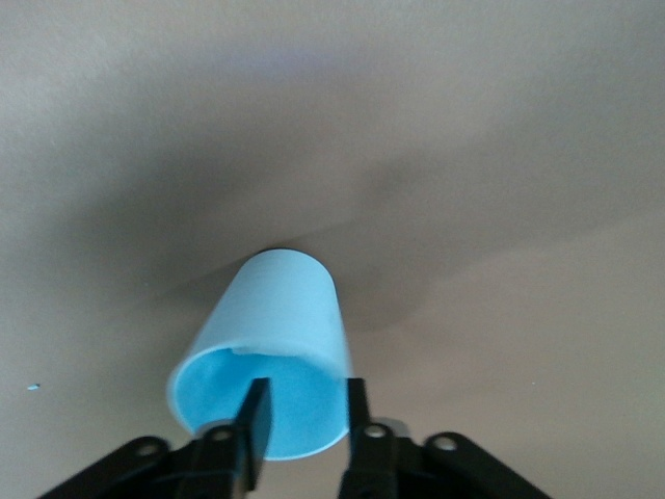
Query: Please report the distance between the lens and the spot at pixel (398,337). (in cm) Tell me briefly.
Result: Depth: 25.6 centimetres.
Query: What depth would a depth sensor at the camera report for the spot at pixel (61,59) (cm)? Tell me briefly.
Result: Approximately 17.2 centimetres.
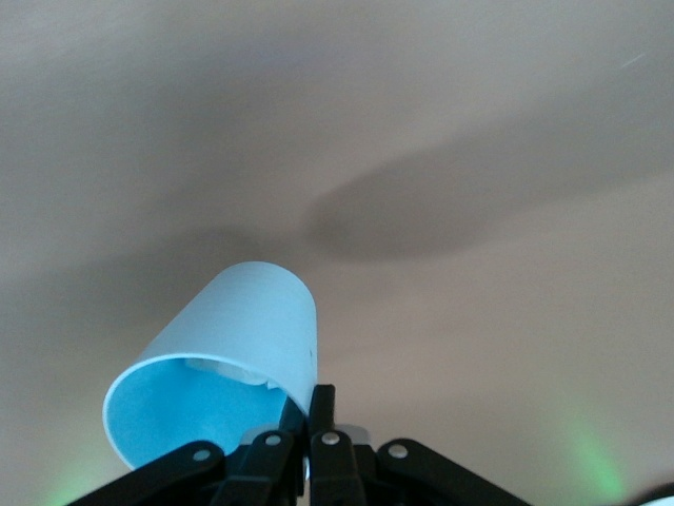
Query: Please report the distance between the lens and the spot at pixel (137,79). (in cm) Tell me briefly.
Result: Depth: 21.4 centimetres.
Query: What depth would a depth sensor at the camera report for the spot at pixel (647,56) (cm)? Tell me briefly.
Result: Approximately 20.2 centimetres.
